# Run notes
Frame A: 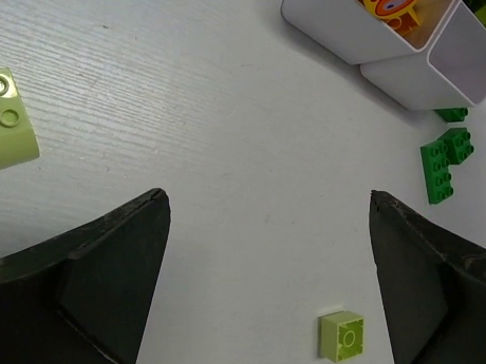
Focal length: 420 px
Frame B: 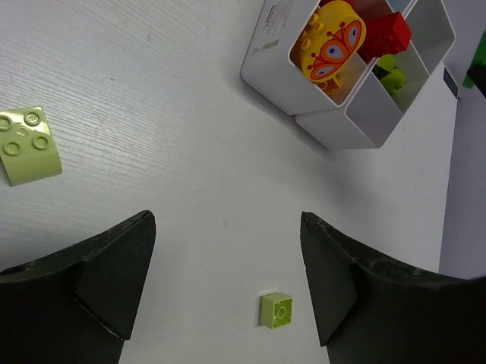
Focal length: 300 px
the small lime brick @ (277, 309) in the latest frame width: 1.5 inches
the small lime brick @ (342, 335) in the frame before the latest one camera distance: 13.3 inches
